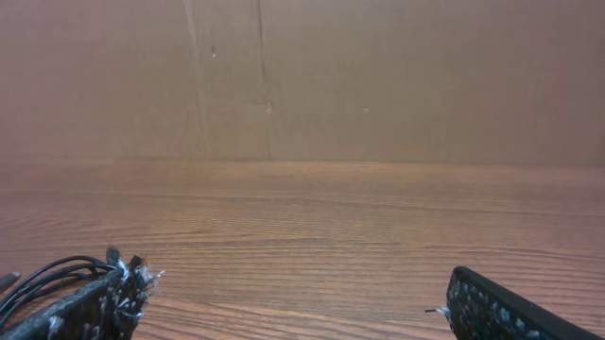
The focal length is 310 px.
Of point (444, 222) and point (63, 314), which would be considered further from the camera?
point (444, 222)

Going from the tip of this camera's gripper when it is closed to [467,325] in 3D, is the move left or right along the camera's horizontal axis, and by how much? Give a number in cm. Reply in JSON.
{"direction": "right", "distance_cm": 4.7}

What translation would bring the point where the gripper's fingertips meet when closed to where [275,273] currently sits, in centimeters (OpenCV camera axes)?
(-2.8, 8.7, 26.2)

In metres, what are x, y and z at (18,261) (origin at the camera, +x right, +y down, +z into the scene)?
(-0.370, 0.122, 0.400)

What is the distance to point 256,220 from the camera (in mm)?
456

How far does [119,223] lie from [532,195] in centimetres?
64.5

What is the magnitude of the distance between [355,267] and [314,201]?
0.157 m

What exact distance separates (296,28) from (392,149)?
0.965 feet

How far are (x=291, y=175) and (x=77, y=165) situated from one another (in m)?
0.503

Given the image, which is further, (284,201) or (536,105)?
(536,105)

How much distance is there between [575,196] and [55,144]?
1060mm

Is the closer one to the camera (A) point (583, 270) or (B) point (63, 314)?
(B) point (63, 314)

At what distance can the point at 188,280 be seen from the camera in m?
0.353

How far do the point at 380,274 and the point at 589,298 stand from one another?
7.84 inches

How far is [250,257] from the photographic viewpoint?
1.261 ft

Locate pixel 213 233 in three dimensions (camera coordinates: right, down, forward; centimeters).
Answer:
(-12.2, 9.2, 43.2)

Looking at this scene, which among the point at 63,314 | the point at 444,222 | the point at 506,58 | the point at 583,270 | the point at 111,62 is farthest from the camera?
the point at 111,62

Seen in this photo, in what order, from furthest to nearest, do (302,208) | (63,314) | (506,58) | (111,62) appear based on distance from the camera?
(111,62) → (506,58) → (302,208) → (63,314)

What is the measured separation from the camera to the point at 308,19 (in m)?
0.543

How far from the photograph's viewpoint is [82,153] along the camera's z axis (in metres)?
0.738

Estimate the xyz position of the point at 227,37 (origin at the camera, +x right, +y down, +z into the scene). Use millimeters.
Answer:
(-137, -248, 577)

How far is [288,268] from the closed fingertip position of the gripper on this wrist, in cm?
28.0

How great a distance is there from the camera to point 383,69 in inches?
21.90

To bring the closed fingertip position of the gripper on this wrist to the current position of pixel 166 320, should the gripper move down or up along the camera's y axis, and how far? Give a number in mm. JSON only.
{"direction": "down", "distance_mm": 118}

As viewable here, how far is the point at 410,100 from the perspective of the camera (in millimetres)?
570

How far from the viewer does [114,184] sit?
1.953 ft

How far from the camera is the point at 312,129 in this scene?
0.621m
